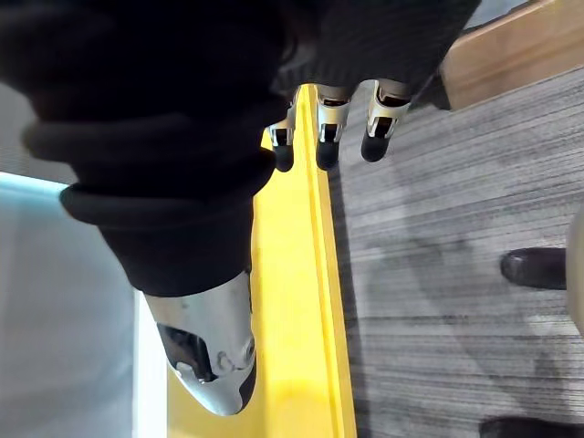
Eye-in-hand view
distance from camera to the spot at (x=150, y=126)?
A) 2 inches
B) 7 inches
C) 4 inches
D) 3 inches
Answer: A
Please tell me the depth of the spot at (x=549, y=225) as seen from the camera.
A) 37 inches
B) 19 inches
Answer: B
What's the range from the camera to the spot at (x=215, y=297)?
A) 1 inch
B) 3 inches
Answer: B
Please report how much more distance separates the camera from the spot at (x=316, y=384) than from the spot at (x=329, y=73).
A) 35 inches
B) 16 inches
C) 75 inches
Answer: B
Need depth of the spot at (x=398, y=50) from the camera.
A) 3 inches
B) 1 inch
C) 6 inches
Answer: A
Where along the depth axis is the spot at (x=474, y=128), counting from the camera?
A) 12 inches
B) 6 inches
C) 22 inches
D) 42 inches
Answer: C
